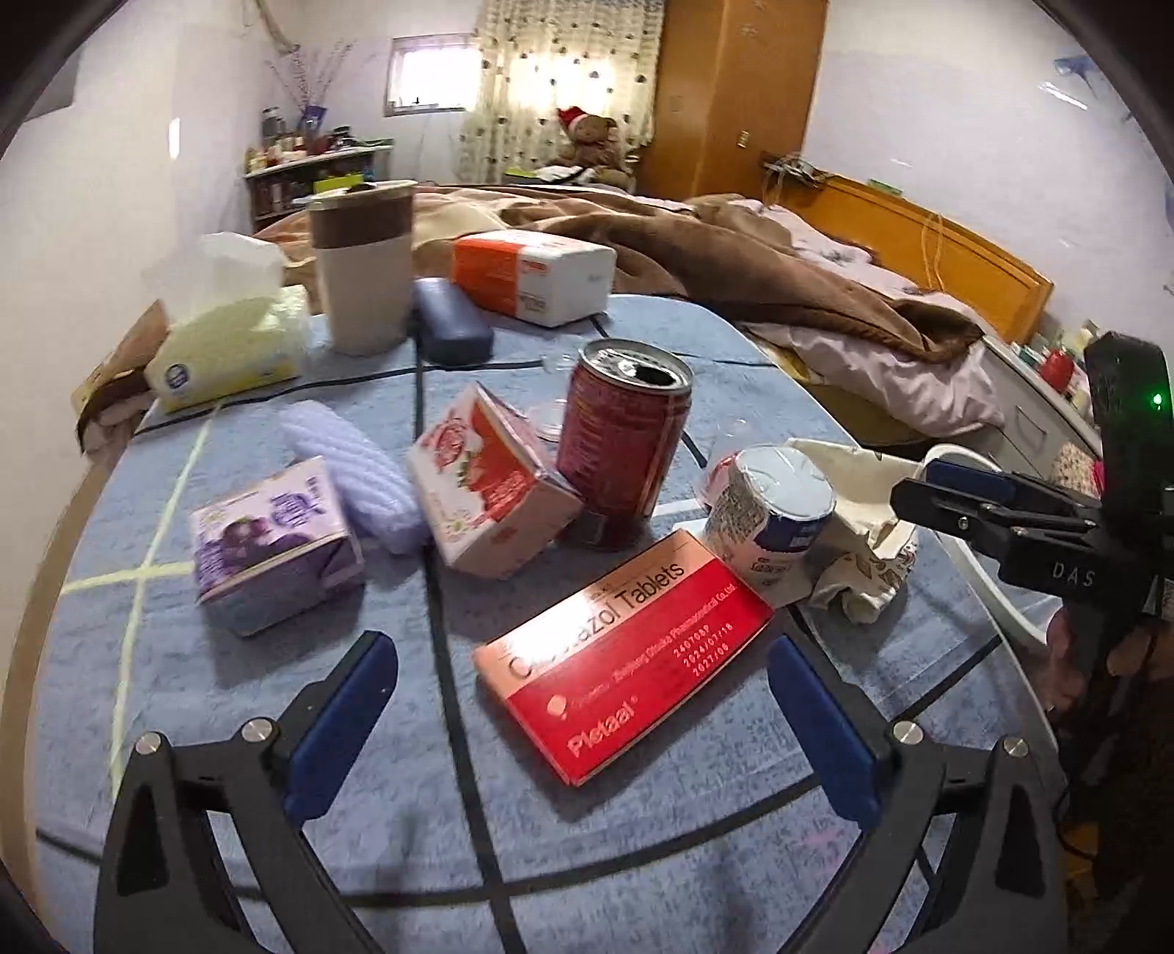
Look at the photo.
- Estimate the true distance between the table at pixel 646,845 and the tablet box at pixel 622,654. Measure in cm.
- About 7.1 cm.
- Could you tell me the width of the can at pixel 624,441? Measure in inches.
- The can at pixel 624,441: about 1.9 in.
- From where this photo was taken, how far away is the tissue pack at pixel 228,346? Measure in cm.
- 24.0 cm from the camera.
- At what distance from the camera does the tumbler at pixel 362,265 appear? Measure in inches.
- 10.4 in, roughly.
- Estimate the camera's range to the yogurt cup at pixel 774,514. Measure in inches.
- 6.3 in or so.
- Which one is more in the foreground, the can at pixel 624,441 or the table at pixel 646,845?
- Going with the table.
